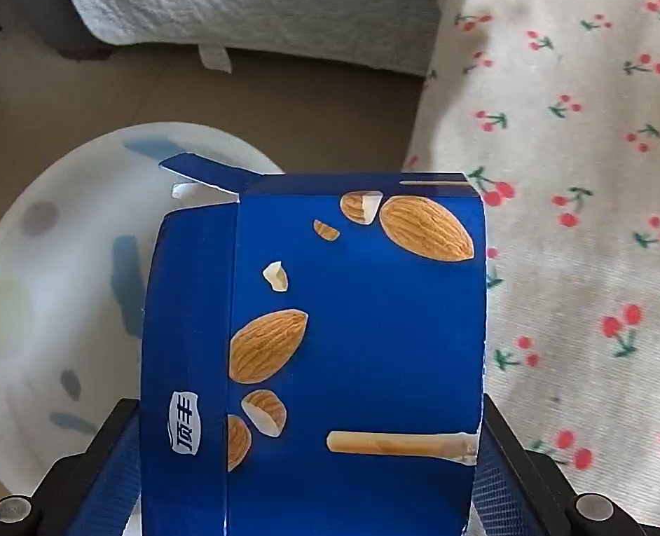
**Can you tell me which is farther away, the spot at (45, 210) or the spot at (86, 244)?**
the spot at (86, 244)

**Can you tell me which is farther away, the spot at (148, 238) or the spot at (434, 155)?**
the spot at (148, 238)

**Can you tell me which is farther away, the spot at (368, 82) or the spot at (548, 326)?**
the spot at (368, 82)

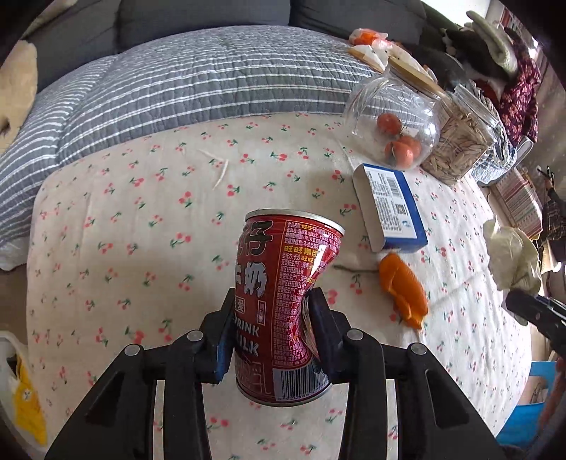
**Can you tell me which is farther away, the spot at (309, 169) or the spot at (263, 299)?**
the spot at (309, 169)

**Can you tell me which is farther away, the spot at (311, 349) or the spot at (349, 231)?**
the spot at (349, 231)

